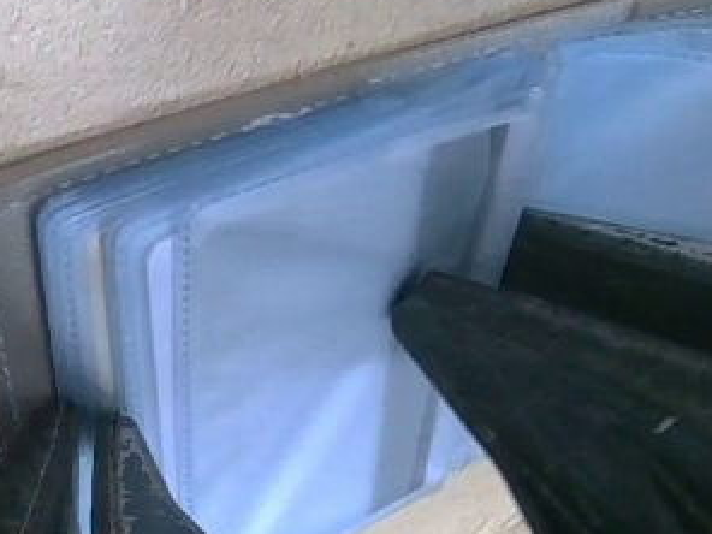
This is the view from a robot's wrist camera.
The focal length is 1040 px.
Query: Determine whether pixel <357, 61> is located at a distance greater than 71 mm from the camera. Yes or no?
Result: Yes.
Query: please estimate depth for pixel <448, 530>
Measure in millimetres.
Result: 254 mm.
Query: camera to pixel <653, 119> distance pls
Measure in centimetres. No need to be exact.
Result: 16 cm.
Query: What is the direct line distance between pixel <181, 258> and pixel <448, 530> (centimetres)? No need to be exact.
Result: 15 cm.
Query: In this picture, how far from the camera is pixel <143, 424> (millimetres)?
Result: 142 mm.
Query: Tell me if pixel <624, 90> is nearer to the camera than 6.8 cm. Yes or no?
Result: No.
